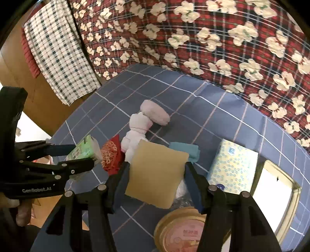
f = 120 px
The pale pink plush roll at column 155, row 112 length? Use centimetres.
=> 7.9 cm.
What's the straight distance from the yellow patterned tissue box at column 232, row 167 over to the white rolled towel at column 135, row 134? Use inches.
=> 8.1 in.
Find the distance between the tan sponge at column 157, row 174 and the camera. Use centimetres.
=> 11.2 cm.
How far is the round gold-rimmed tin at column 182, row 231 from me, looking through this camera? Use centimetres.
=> 14.0 cm.
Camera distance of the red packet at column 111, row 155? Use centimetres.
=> 24.0 cm.
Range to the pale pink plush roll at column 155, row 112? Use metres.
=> 0.264 m.
